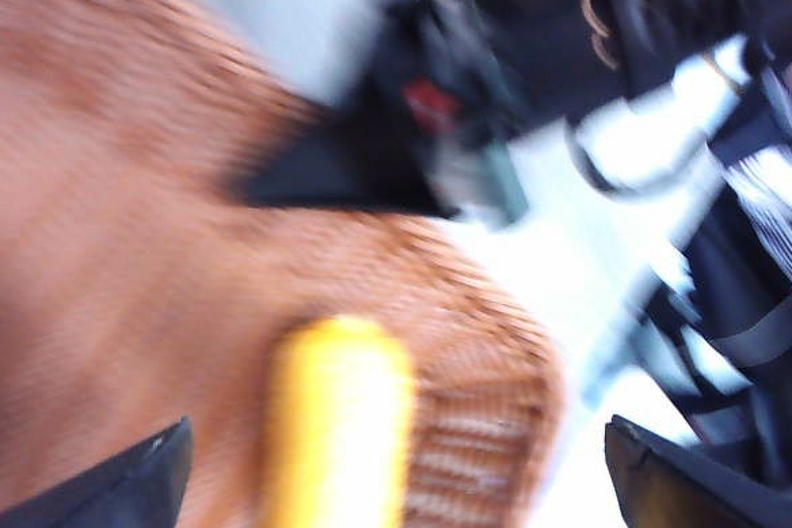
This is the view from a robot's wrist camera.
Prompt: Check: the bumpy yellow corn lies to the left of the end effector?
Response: yes

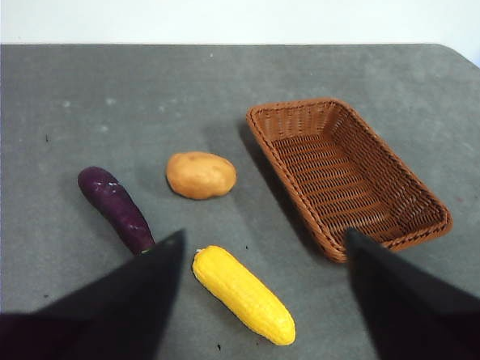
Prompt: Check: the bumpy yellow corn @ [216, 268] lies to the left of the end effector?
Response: yes

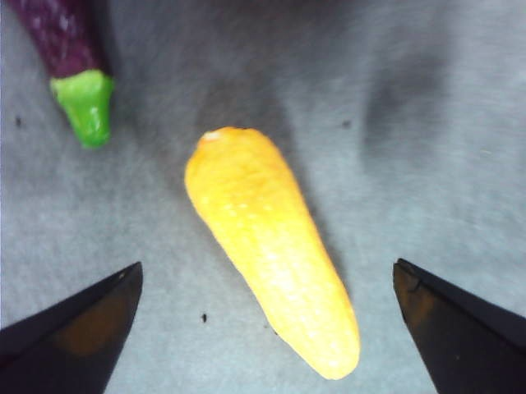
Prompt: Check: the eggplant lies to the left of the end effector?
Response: yes

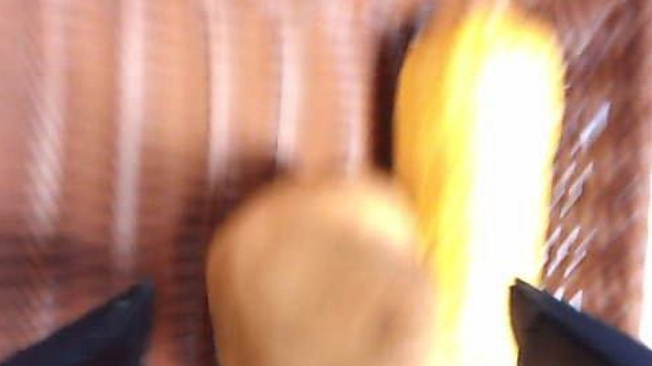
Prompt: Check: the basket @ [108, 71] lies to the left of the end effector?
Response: yes

